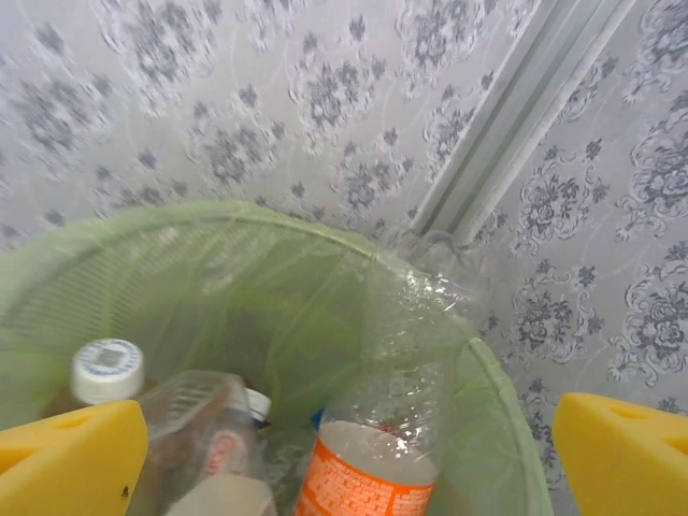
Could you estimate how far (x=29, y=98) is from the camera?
0.848ft

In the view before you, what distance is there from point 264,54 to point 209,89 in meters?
0.04

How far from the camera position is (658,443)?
6.7cm

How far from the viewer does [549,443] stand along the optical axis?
29.5 centimetres

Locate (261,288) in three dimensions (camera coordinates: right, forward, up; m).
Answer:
(-0.063, 0.315, -0.023)

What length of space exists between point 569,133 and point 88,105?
331 mm

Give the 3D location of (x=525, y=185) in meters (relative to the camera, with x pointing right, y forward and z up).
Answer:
(0.144, 0.335, 0.059)

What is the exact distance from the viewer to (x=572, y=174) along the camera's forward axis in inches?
11.71

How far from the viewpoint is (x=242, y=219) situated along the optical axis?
0.28 metres

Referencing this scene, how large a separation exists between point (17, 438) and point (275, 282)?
24.1 centimetres

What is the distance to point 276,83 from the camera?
11.42 inches

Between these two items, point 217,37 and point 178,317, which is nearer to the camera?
point 217,37

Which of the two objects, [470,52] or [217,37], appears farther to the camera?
[470,52]

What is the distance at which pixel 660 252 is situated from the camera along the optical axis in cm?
23.9

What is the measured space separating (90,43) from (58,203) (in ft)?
0.40

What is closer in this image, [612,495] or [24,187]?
[612,495]

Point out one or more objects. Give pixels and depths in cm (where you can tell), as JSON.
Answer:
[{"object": "bin", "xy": [215, 252], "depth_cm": 27.7}, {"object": "white cap", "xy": [108, 371], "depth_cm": 20.2}, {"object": "clear bottle", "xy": [209, 446]}, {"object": "orange-label bottle", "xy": [371, 473]}]

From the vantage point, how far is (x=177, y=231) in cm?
25.5
